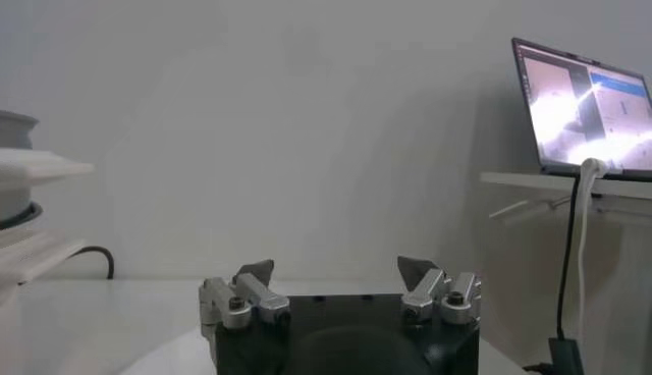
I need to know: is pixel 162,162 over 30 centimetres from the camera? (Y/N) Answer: Y
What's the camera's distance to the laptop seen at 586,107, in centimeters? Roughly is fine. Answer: Around 61 centimetres
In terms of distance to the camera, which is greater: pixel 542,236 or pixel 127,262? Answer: Pixel 542,236
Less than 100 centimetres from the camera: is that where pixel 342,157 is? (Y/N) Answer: Y
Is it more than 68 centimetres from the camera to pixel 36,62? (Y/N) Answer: N
